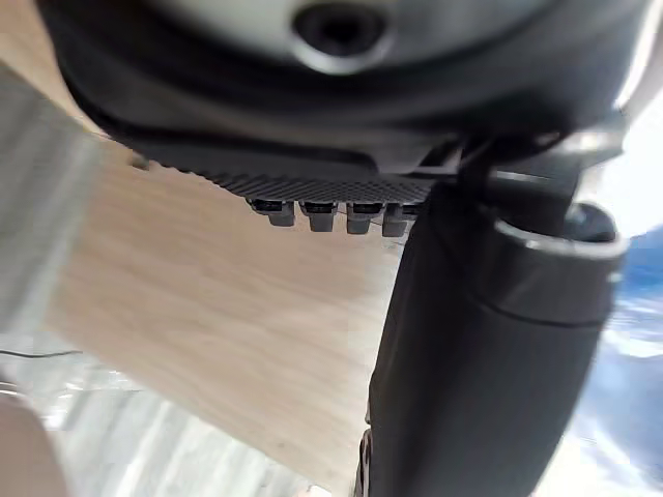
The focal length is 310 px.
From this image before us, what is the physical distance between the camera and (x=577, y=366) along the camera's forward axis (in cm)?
4.5

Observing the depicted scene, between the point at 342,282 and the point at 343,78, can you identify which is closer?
the point at 343,78

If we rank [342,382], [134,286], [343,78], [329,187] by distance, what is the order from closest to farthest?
[343,78], [329,187], [342,382], [134,286]

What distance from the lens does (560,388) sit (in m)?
0.045

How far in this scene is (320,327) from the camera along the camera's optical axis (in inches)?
20.93

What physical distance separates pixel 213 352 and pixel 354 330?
280 millimetres

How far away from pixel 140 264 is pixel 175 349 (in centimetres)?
20.3

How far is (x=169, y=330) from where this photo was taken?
2.036 feet

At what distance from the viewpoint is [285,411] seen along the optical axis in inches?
20.94

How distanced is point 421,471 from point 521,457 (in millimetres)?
19

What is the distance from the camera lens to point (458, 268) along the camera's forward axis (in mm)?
51

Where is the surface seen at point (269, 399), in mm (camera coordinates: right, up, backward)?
(-132, -237, -542)

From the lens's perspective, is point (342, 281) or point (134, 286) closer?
point (342, 281)

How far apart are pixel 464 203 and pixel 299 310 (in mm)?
512

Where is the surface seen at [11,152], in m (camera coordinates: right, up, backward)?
(-0.615, 0.207, -0.553)

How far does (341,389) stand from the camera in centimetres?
50.9

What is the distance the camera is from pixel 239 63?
42 millimetres

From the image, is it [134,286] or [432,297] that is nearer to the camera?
[432,297]

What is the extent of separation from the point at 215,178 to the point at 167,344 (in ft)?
2.169

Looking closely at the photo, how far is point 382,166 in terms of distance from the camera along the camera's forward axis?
0.179 feet

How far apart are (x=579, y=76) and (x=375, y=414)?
73 millimetres

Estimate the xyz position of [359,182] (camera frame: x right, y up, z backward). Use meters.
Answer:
(0.003, 0.017, -0.063)

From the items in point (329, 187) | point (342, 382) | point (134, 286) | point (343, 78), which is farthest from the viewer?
point (134, 286)
